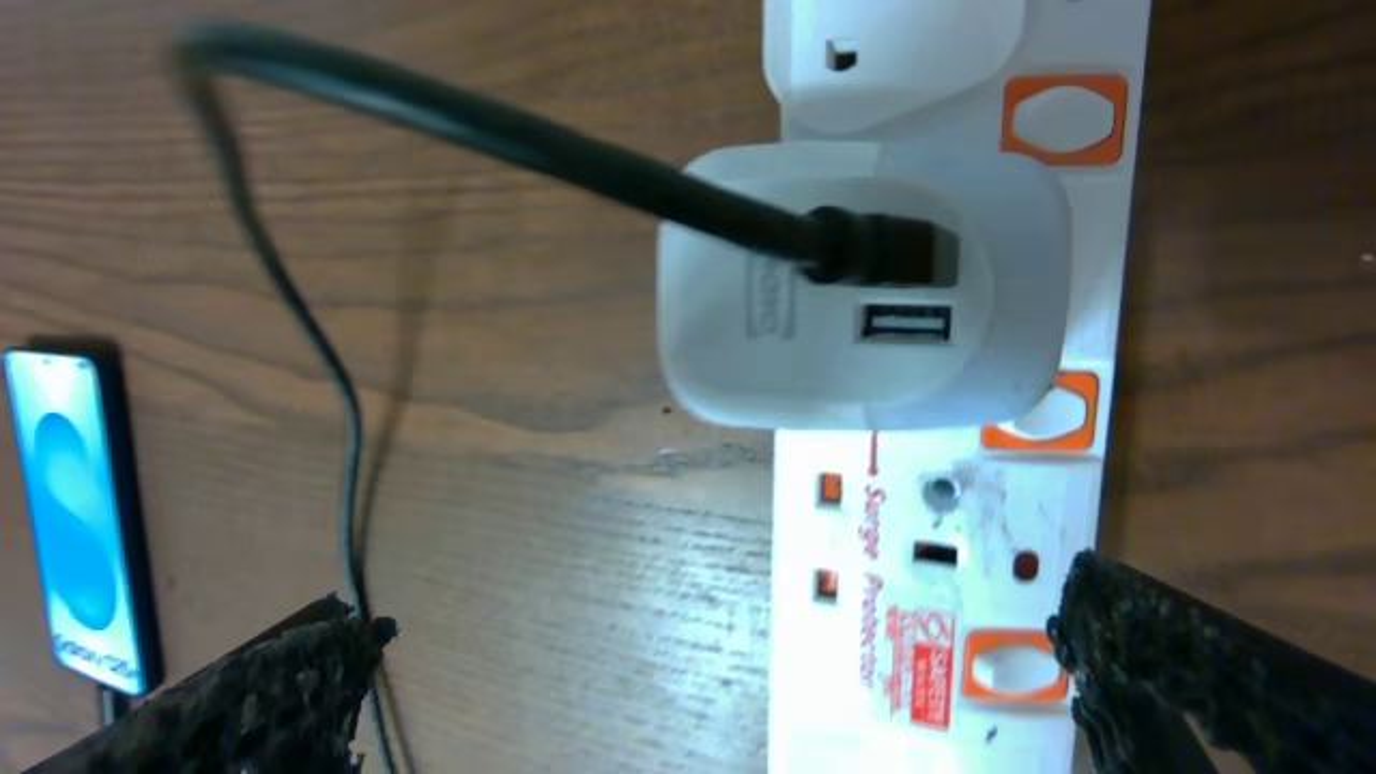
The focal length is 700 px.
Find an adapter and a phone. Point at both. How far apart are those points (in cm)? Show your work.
Adapter: pixel (796, 353), depth ≈ 11.9 cm
Phone: pixel (69, 407), depth ≈ 30.0 cm
Difference across the image ≈ 28.6 cm
Depth difference = 30.0 - 11.9 = 18.1 cm
Straight-line distance = √(difference across the image² + depth difference²) = √(28.6² + 18.1²) = 33.8 cm
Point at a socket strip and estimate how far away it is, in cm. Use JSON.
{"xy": [938, 519], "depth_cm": 14.6}
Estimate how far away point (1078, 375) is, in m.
0.136
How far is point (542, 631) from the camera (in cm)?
22.7
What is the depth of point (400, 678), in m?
0.258
